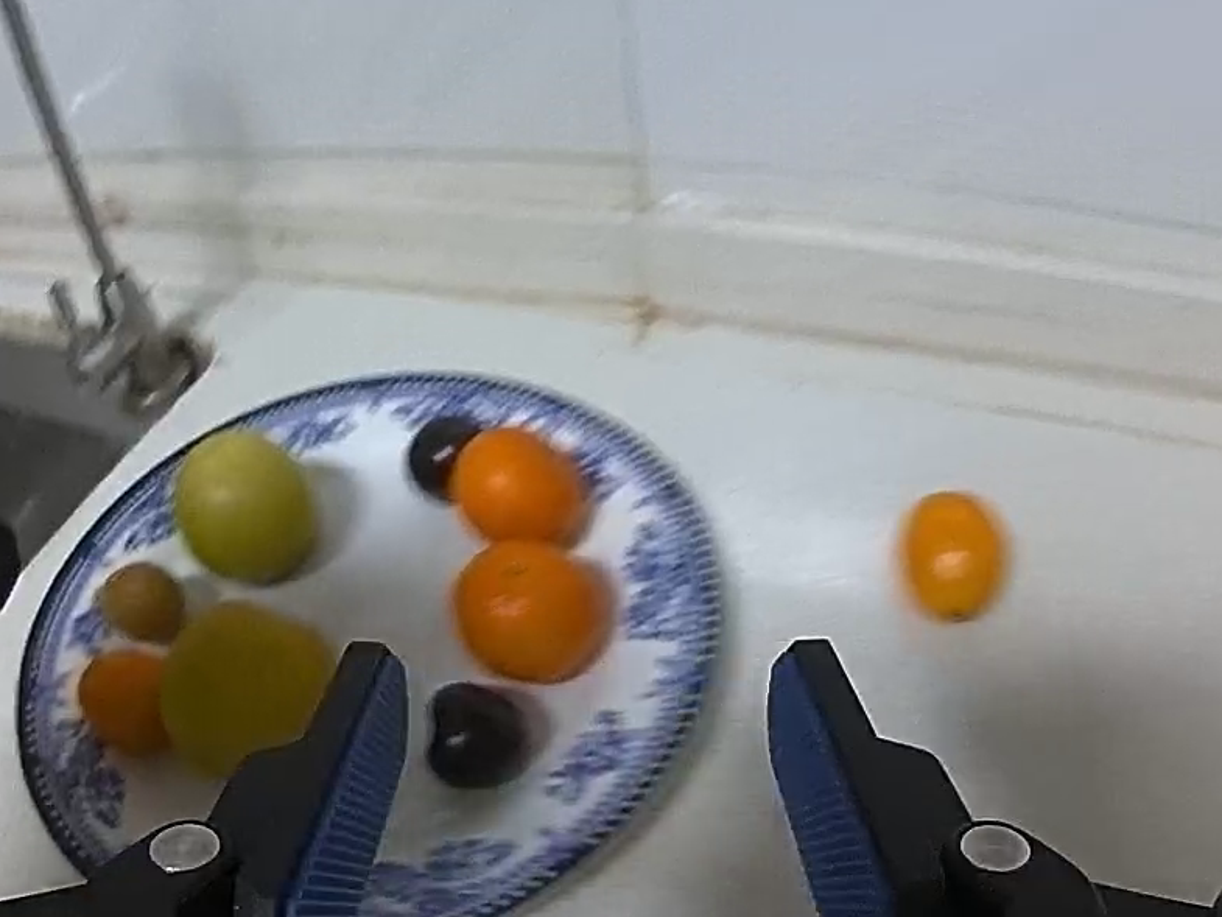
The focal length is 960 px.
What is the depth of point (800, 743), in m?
0.101
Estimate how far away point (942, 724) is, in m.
0.233
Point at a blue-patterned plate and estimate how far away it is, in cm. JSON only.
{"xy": [464, 857], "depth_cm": 21.0}
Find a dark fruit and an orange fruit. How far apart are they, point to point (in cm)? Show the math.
Dark fruit: at (481, 744), depth ≈ 22.6 cm
Orange fruit: at (534, 617), depth ≈ 24.4 cm
Offset in the image plane ≈ 3.2 cm
Depth offset = 24.4 - 22.6 = 1.8 cm
Straight-line distance = √(offset in the image plane² + depth offset²) = √(3.2² + 1.8²) = 3.7 cm
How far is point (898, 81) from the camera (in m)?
0.308
